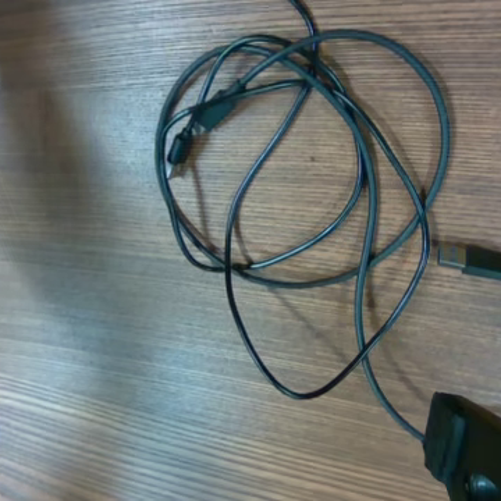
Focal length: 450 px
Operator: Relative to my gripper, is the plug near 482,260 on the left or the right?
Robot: Right!
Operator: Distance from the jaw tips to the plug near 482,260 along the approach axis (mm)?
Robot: Looks like 134 millimetres.
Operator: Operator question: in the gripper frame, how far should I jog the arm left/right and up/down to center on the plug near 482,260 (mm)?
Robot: Move the gripper 133 millimetres right and 29 millimetres down.
